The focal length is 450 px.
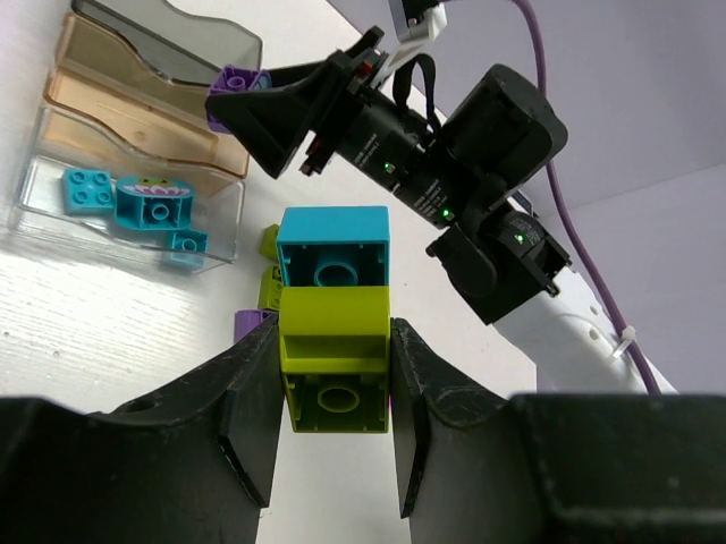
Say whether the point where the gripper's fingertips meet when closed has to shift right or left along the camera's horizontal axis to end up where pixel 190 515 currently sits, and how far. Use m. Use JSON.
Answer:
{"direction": "left", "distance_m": 0.019}

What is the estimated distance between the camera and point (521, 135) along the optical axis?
27.9cm

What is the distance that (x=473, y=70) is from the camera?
0.722m

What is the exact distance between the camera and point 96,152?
375mm

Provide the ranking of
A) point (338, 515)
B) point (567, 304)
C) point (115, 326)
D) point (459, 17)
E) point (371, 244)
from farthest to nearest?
1. point (459, 17)
2. point (338, 515)
3. point (115, 326)
4. point (567, 304)
5. point (371, 244)

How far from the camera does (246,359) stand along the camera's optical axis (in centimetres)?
10.1

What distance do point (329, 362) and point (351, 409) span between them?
0.020m

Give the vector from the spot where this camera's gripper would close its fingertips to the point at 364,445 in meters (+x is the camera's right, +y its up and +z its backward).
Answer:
(0.017, -0.183, -0.374)

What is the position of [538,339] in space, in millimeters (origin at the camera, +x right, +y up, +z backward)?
(133, -46, -320)

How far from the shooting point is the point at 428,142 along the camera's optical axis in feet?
1.066

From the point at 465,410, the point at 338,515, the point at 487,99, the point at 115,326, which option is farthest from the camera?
the point at 338,515

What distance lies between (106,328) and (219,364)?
1.037ft

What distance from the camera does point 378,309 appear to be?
0.127 meters

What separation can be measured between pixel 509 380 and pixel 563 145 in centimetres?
58.3

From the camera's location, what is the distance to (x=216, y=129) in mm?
352

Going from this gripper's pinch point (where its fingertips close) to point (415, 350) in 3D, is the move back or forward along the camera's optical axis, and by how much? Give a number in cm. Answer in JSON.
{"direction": "back", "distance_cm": 4.1}

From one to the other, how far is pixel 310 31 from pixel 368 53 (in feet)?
1.156

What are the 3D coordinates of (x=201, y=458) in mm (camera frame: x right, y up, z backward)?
(-22, -26, -64)

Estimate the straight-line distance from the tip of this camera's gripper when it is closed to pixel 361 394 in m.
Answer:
0.024

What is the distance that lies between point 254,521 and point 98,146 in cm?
36.9

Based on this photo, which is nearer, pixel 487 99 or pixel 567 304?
pixel 487 99

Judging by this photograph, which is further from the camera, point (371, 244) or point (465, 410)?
point (371, 244)

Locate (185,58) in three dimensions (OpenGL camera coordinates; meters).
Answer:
(-0.176, 0.228, -0.461)

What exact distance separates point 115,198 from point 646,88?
0.780 m

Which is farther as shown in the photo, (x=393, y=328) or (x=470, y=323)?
(x=470, y=323)

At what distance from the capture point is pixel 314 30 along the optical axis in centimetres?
61.3

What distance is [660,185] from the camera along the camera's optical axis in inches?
34.82
